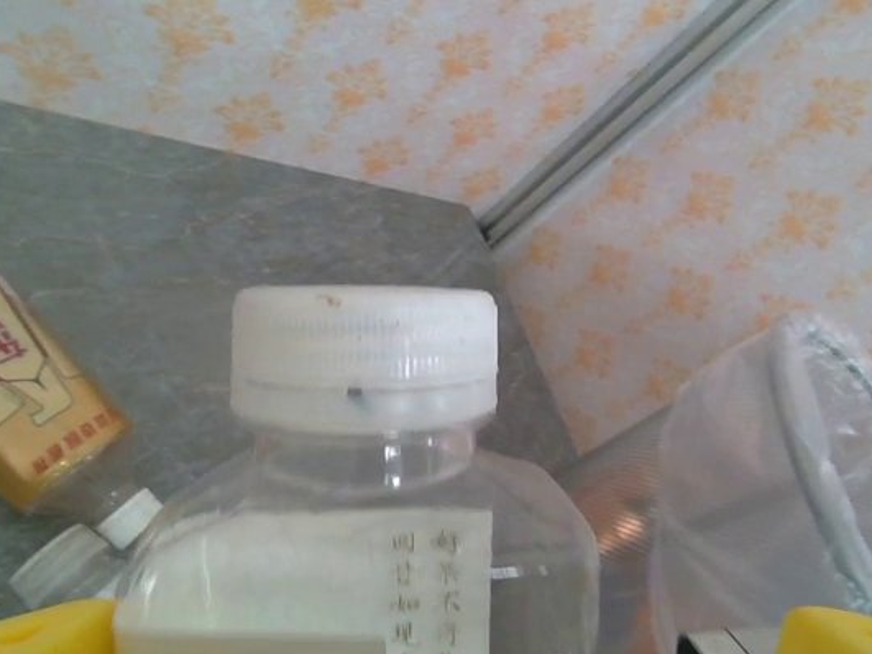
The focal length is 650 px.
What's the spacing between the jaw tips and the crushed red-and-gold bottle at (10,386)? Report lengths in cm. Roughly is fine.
29 centimeters
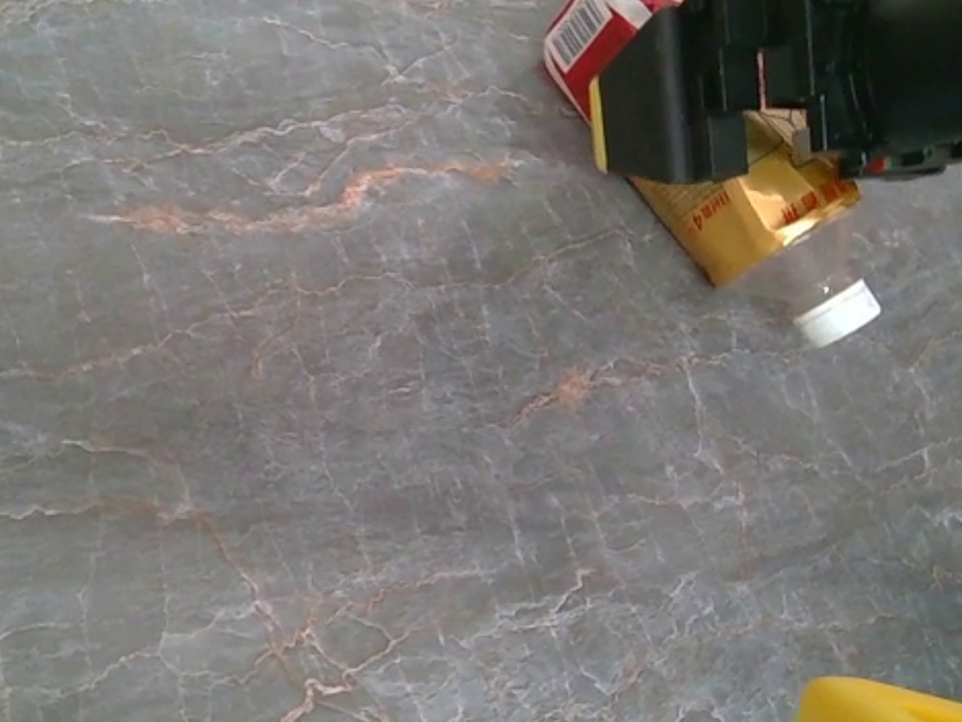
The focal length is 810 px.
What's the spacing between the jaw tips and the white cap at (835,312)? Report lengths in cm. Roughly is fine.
30 centimeters
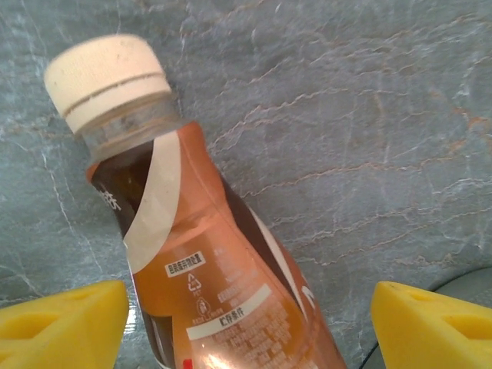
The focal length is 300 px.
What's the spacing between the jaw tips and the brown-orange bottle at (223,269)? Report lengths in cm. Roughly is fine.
2 centimeters
